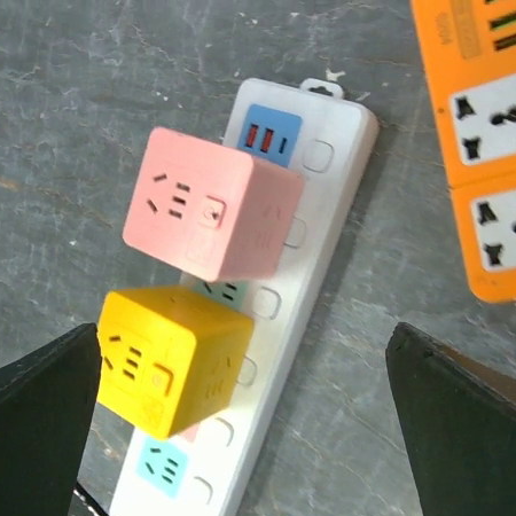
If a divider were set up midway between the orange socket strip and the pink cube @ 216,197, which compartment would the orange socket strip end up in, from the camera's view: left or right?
right

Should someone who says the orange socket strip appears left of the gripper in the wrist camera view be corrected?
yes

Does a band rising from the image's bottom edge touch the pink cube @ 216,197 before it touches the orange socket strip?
yes

